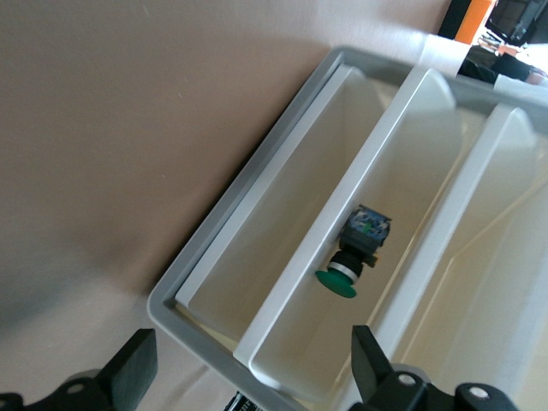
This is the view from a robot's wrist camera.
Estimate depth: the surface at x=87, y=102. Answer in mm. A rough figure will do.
Around 145mm.
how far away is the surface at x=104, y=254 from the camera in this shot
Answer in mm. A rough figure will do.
197mm.
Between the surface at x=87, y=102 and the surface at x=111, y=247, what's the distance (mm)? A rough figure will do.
Best guess: 90mm.
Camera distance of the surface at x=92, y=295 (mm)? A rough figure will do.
I'd say 206mm.
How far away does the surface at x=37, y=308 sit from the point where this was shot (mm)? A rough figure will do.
I'd estimate 176mm.
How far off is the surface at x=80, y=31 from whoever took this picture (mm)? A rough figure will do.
I'd say 129mm.
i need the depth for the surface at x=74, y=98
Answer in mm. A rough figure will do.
Looks like 139mm.
